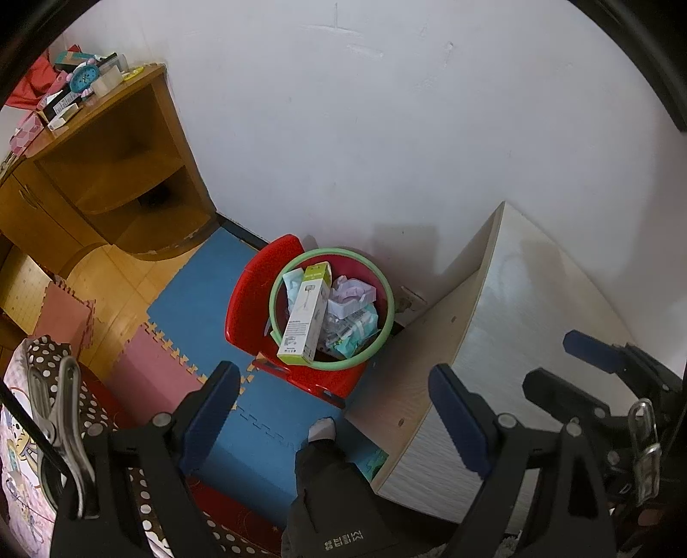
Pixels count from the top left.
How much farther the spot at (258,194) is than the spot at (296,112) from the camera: 30.8cm.
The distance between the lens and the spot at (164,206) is 100.0cm.
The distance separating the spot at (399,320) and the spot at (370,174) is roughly 50.9cm.
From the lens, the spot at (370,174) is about 39.1cm away.
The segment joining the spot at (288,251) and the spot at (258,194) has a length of 19.5cm.
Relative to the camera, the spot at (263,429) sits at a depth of 84.9cm.
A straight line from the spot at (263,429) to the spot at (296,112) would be 95.6cm long.
